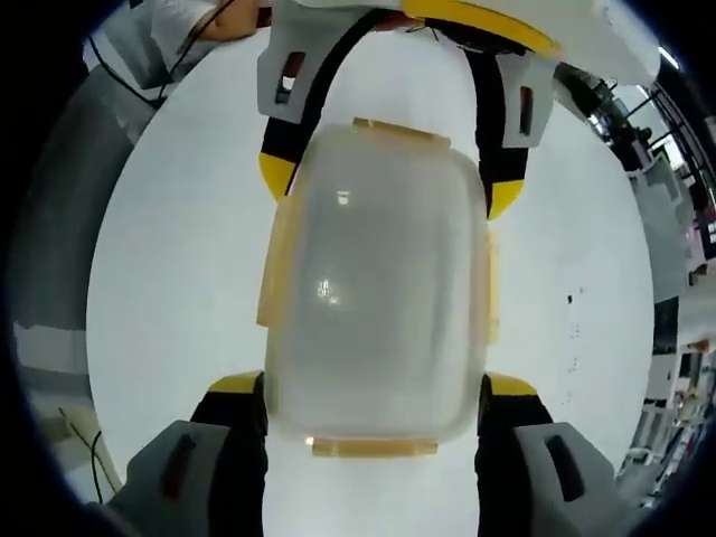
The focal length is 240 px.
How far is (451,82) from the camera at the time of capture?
0.828ft

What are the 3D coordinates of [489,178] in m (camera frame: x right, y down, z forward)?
(0.067, -0.051, 0.108)

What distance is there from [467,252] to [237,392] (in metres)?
0.133

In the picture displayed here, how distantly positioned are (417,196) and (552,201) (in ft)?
0.812

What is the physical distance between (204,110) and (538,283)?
0.443 m

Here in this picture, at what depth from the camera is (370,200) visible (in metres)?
0.125

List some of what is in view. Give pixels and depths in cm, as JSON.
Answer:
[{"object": "container", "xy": [380, 291], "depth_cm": 11.7}, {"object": "yellow latch", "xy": [373, 448], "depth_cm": 9.2}]

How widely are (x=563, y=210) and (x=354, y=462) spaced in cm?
38.2

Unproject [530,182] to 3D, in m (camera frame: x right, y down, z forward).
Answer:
(0.209, -0.114, 0.231)

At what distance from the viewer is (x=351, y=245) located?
0.397ft

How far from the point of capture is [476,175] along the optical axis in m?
0.132

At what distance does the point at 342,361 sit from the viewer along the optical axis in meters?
0.107

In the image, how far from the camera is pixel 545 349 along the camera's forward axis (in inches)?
7.52

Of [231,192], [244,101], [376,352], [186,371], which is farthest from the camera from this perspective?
[244,101]

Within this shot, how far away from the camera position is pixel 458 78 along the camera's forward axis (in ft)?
0.848

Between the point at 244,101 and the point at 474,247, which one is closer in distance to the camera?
the point at 474,247

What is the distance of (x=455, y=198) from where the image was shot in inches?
5.09

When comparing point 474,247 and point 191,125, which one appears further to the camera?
point 191,125
